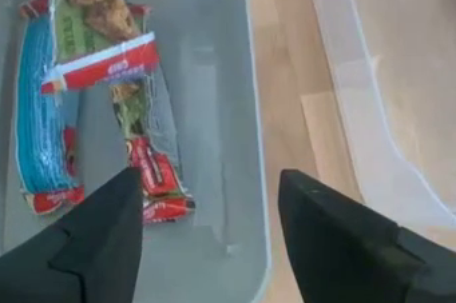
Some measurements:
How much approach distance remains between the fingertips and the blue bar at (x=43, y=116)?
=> Something like 12.0 cm.
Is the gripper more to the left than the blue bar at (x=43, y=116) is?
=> nope
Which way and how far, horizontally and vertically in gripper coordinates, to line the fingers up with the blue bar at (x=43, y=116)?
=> The gripper should go 7.7 cm left and 2.1 cm down.
